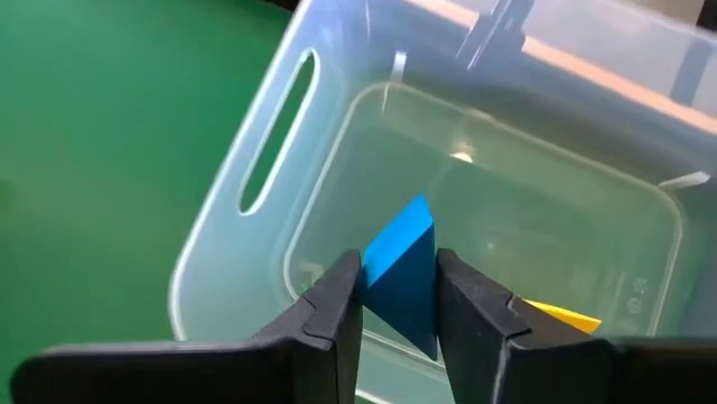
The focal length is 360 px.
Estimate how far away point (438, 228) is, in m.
0.180
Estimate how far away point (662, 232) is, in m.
0.183
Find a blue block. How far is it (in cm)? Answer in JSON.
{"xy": [399, 257], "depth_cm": 9.0}
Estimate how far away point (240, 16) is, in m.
0.196
